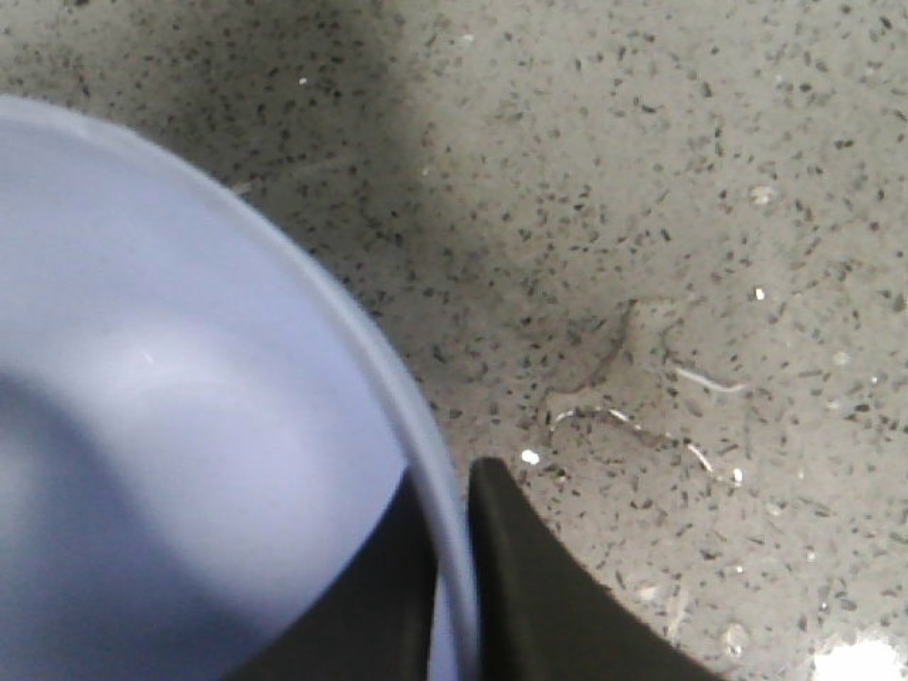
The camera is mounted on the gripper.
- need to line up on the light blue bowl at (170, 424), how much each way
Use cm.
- left: 5.9 cm; up: 0.2 cm
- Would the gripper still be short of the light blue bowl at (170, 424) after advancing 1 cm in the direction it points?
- yes
